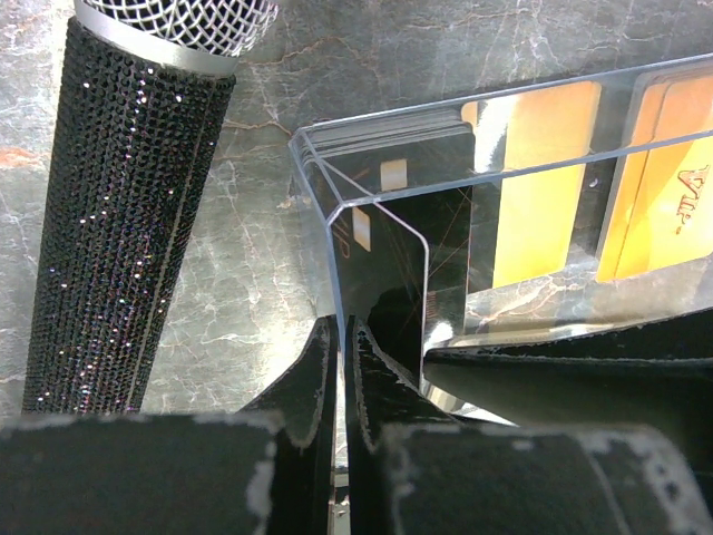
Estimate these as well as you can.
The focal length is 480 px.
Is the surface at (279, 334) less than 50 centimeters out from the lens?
yes
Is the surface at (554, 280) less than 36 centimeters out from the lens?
yes
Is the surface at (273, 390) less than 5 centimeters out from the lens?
no
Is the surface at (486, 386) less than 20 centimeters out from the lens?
yes
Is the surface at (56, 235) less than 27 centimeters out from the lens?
yes
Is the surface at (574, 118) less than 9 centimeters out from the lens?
no
